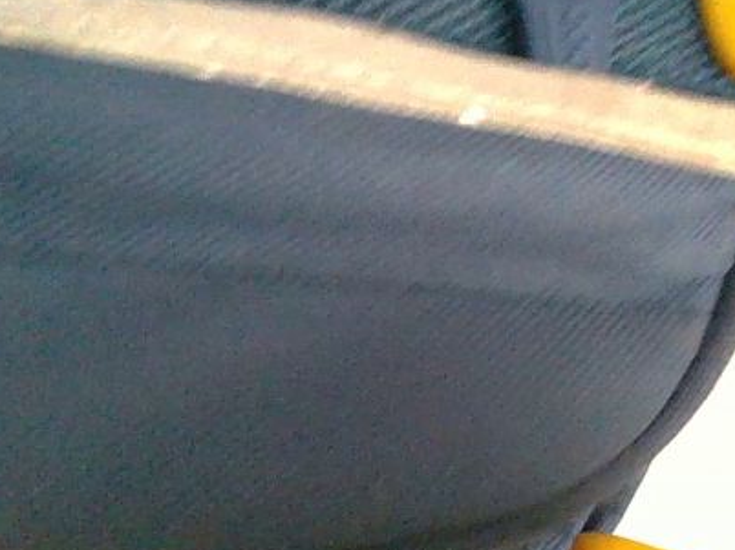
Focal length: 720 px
Relative to the camera, the spot at pixel [383, 28] sits at a depth of 8.0 centimeters.
Taking depth into account, the spot at pixel [682, 549] and the spot at pixel [653, 172] are 17.0 centimeters apart.
The real-world distance between the spot at pixel [383, 28] and the spot at pixel [681, 90] is approximately 4.2 centimeters.
The spot at pixel [653, 172] is at a depth of 9.2 centimeters.
Relative to the camera, the spot at pixel [681, 90] sits at a depth of 9.3 centimeters.
The picture puts the spot at pixel [560, 2] at a depth of 8.5 centimeters.
The estimated depth of the spot at pixel [507, 119] from the camera is 8.4 centimeters.
In camera coordinates, the spot at pixel [682, 549] has a depth of 21.7 centimeters.
